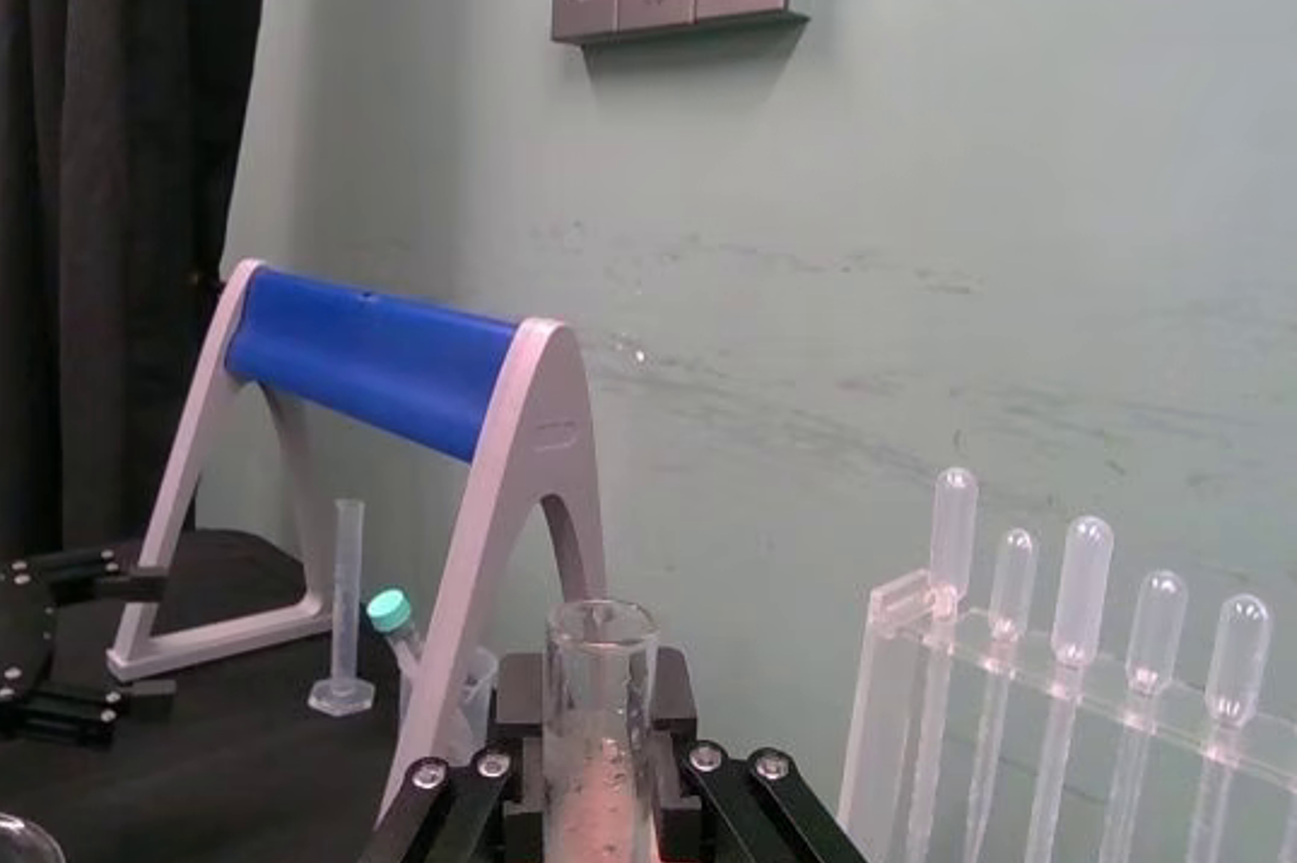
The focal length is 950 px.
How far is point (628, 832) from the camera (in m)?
0.147
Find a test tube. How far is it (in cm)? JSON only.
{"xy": [603, 837], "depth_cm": 14.6}
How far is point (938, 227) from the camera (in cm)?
67.2
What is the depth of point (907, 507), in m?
0.696
